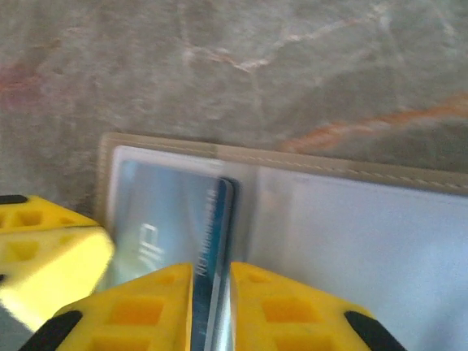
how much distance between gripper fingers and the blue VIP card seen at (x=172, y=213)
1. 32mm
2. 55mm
1.
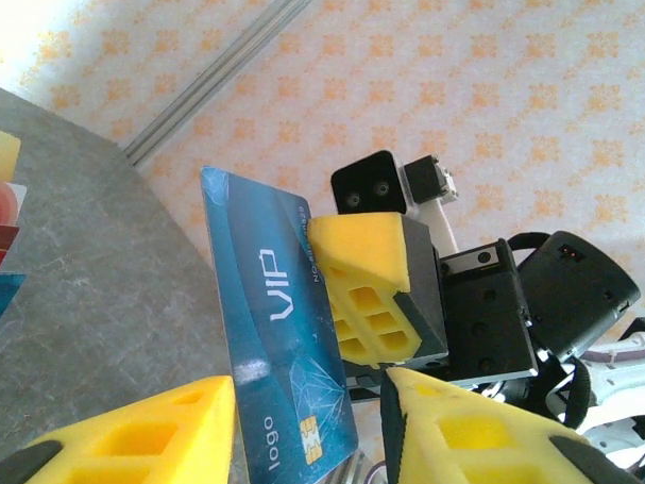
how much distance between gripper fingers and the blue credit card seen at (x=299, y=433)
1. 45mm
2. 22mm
2.
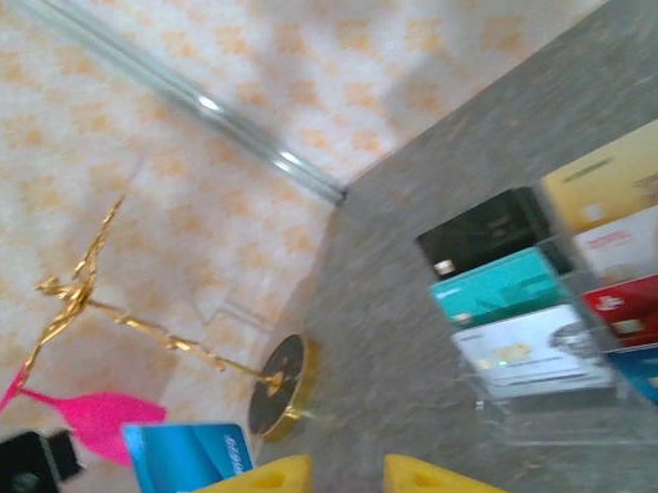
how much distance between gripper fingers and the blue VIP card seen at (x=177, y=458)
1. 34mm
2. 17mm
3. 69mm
3.
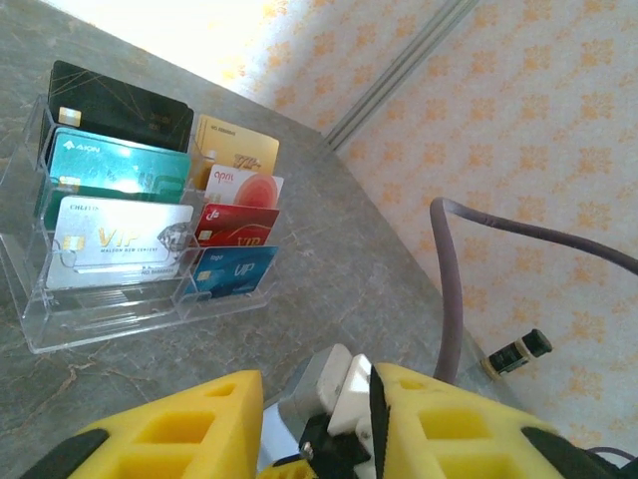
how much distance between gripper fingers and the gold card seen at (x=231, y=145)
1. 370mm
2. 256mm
2.
